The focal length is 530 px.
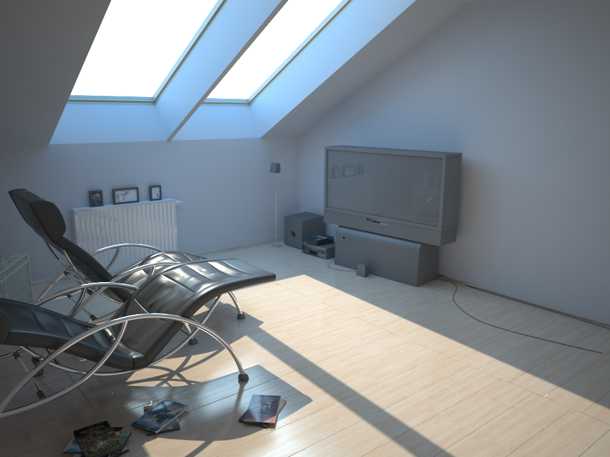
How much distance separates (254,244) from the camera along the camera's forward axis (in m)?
7.52

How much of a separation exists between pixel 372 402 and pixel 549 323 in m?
2.22

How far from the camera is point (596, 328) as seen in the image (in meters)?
4.67

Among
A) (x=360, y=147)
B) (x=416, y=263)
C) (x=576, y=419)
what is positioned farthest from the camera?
(x=360, y=147)

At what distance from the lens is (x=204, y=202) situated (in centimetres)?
690

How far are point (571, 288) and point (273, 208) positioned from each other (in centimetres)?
409

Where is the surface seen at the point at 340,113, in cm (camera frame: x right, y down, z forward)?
(47, -151, 698)

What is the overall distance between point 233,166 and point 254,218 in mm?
802

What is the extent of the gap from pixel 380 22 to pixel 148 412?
4.23m

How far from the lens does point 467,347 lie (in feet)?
14.0

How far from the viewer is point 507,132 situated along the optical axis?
5.19 metres

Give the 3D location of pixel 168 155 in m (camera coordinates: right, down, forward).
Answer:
(-1.67, -0.90, 6.48)

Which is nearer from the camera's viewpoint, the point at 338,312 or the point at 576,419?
the point at 576,419

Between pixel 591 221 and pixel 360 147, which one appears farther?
pixel 360 147

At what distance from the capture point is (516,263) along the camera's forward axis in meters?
5.30

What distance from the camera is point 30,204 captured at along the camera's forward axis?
3.59 meters

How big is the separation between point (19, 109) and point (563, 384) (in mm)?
5025

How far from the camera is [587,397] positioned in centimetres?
352

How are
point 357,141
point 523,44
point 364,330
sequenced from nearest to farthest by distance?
point 364,330
point 523,44
point 357,141

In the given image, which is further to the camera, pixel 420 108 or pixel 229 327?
pixel 420 108

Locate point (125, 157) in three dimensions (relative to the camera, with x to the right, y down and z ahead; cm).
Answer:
(-208, -83, 615)

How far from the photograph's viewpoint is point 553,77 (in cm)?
477

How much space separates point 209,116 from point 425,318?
12.8ft
